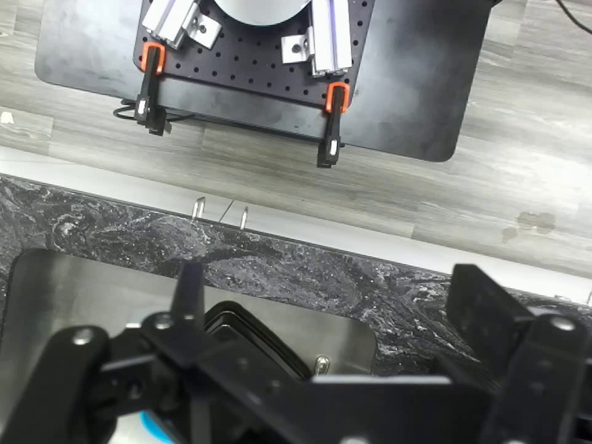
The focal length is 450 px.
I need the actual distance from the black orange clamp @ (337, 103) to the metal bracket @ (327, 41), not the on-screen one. roughly 7.9 centimeters
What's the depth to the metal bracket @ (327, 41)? roughly 58.4 centimeters
